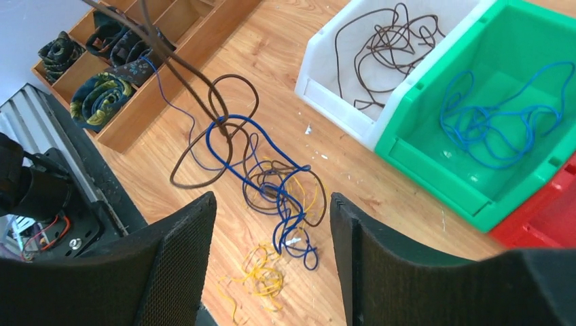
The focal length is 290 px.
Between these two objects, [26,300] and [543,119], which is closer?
[26,300]

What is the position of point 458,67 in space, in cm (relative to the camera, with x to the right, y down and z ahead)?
(16.9, -9.1, 28.2)

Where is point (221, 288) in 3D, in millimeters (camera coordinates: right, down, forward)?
(-69, 139, 317)

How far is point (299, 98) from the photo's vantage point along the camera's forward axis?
38.4cm

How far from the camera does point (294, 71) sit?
40.4 cm

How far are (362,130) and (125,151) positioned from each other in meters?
0.345

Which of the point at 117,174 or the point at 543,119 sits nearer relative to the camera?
the point at 543,119

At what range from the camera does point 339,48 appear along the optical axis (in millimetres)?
340

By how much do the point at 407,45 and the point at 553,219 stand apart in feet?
0.784

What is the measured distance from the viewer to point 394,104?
0.874ft

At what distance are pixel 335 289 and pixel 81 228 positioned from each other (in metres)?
0.343

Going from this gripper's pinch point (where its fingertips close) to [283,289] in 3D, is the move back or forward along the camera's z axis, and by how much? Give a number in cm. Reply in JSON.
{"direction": "forward", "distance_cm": 15.0}

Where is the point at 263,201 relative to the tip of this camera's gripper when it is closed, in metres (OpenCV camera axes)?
(-0.019, 0.027, 0.194)

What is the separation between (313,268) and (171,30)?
0.429 metres

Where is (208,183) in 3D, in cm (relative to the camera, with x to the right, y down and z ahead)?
(-9.7, 2.9, 37.2)

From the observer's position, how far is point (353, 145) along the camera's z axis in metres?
0.339

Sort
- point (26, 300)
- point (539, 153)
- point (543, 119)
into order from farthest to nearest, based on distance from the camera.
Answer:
point (543, 119), point (539, 153), point (26, 300)

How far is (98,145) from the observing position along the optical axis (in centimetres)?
45.2

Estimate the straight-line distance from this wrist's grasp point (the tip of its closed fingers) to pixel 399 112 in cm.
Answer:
17.2

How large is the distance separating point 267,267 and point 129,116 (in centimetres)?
28.4

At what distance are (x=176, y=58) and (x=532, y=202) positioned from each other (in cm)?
42.5

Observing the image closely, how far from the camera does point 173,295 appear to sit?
0.092m

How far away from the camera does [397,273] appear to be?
0.062 metres

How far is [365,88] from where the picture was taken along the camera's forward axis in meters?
0.355

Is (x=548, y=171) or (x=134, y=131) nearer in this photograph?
(x=548, y=171)

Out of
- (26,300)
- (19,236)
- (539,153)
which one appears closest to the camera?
(26,300)

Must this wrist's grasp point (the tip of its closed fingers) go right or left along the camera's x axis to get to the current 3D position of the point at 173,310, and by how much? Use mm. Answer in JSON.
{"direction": "left", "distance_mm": 30}
